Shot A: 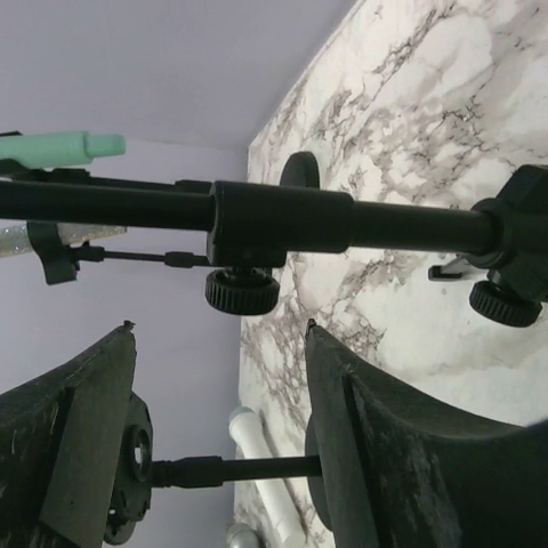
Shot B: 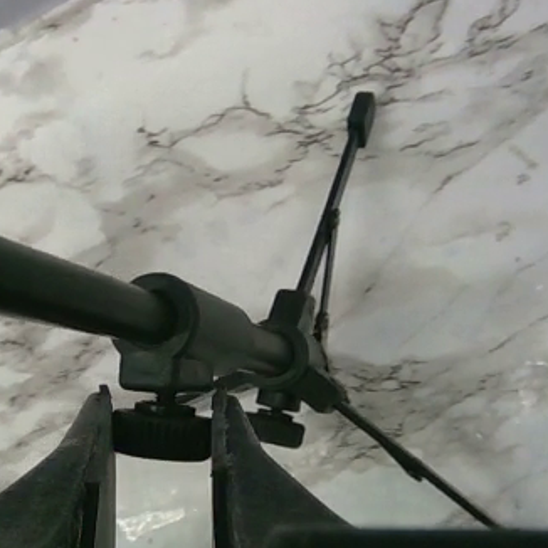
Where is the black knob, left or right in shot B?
left
